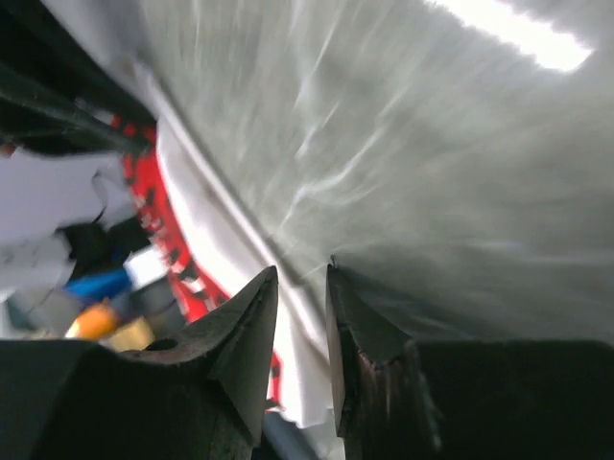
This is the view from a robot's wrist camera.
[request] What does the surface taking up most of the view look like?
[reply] Smooth, greyish and slightly shiny
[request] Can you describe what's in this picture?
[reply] A black two-fingered gripper is close to a greyish surface with a pale edge, next to something red with dark markings, with a blurry, cluttered background.
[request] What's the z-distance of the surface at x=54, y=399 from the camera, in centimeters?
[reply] It's about 3 centimeters away.
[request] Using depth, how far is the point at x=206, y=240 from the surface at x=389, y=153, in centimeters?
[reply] Around 16 centimeters.
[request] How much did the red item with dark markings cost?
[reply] I can't tell its price from a photo.
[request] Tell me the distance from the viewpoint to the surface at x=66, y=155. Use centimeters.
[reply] Around 25 centimeters.
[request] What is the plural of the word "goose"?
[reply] Geese
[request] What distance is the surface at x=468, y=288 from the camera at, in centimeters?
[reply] Depth: 9 centimeters.
